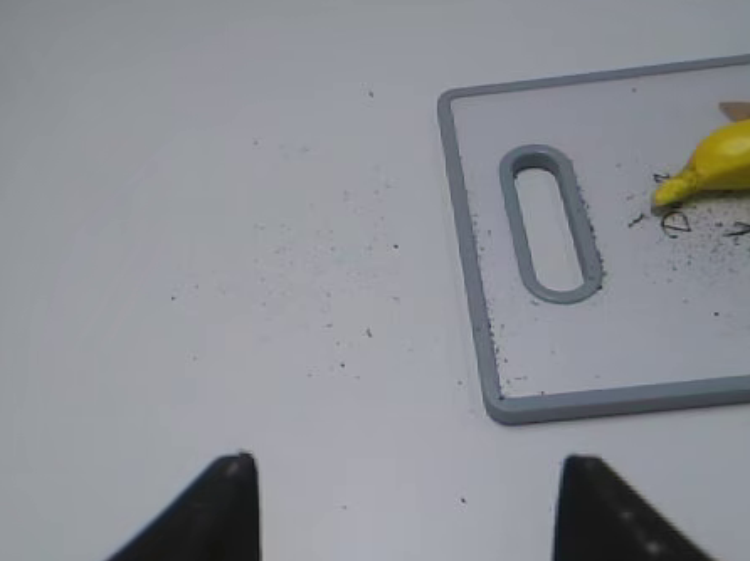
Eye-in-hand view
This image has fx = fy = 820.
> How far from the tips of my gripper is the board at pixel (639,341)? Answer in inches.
About 11.2 inches.
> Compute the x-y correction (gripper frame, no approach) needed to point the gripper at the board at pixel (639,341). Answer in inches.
Right by 4.3 inches and down by 3.1 inches.
